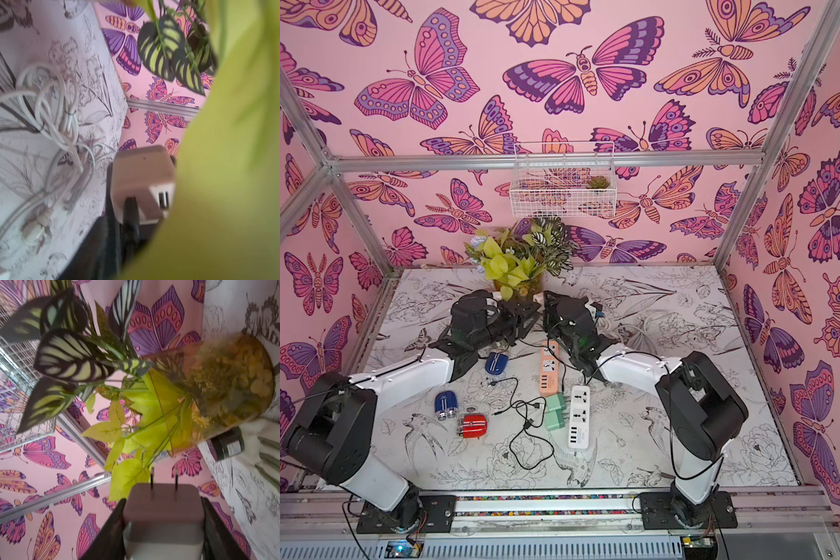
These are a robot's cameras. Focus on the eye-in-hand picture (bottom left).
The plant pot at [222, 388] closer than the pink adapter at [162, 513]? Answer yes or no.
No
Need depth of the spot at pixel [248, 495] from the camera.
About 35.8 cm.
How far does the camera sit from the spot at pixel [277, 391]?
Maybe 19.3 cm.
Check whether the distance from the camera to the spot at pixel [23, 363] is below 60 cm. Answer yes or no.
Yes
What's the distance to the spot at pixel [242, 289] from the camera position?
It's about 20.2 cm away.
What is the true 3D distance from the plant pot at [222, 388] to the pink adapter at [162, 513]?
It comes to 18.1 cm.
